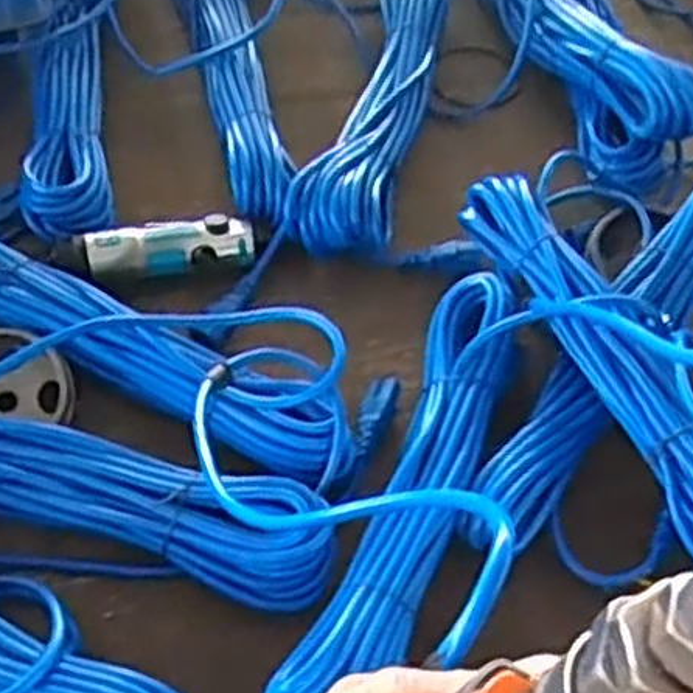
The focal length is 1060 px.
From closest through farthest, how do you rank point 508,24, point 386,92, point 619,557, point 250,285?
point 619,557
point 250,285
point 386,92
point 508,24

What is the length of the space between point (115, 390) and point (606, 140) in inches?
18.68

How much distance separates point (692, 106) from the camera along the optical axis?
0.836 meters

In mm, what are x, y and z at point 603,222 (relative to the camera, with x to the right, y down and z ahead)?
(202, -97, 836)

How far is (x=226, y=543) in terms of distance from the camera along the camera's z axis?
0.633 meters

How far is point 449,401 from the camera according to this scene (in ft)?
2.292

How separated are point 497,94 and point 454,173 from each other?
0.120m

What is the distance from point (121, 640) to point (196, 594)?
0.174ft

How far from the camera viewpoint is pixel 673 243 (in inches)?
30.14

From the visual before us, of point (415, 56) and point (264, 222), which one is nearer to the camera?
point (264, 222)

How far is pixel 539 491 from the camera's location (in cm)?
67.7

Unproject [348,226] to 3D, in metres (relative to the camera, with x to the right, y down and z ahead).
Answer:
(0.002, -0.090, 0.796)

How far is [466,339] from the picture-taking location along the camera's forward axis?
725 mm

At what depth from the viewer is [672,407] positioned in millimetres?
654

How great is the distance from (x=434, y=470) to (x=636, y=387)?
13.9 centimetres

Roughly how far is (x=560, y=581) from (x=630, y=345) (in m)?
0.160

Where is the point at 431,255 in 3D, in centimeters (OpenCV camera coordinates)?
(6.6, -7.0, 82.5)

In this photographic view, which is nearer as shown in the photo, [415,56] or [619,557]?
[619,557]

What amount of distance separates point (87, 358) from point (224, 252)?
147mm

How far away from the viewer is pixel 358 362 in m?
0.784

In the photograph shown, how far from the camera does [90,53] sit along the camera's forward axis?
2.966 feet

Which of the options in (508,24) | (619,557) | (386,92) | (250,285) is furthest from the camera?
(508,24)

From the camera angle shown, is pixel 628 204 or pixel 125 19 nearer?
pixel 628 204
